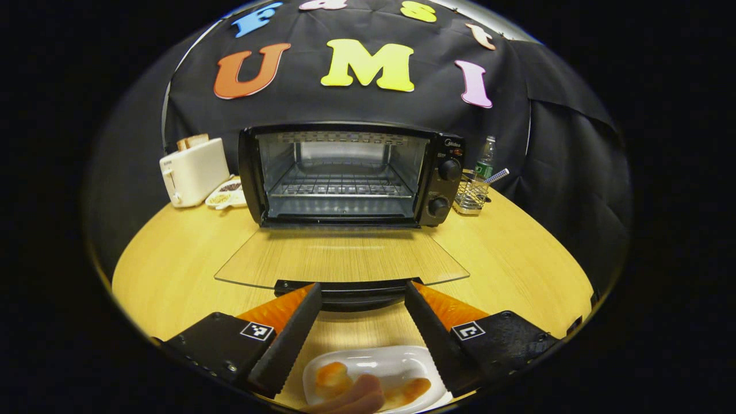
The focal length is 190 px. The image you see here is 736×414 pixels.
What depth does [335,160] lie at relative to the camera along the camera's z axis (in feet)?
1.43

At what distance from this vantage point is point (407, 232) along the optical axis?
0.31 meters

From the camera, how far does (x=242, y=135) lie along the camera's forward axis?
0.18m

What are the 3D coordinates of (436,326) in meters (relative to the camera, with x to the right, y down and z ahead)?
(0.039, 0.073, 0.077)

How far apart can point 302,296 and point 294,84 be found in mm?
657

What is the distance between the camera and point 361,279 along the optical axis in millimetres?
214

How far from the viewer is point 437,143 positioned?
8.57 inches

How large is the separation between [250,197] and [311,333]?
223mm

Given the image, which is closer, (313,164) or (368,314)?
(368,314)

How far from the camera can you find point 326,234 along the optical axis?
0.947ft

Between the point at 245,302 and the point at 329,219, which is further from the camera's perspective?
the point at 329,219

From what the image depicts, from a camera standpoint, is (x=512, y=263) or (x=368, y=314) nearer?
(x=368, y=314)

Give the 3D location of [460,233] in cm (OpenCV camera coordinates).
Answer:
(17.7, 4.7, 30.6)

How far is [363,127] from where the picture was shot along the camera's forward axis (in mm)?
201

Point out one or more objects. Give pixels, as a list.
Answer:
- electric oven (345, 175)
- table (517, 271)

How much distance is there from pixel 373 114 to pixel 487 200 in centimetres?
46.6

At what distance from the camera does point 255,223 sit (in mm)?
293

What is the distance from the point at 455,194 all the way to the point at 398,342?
248 mm
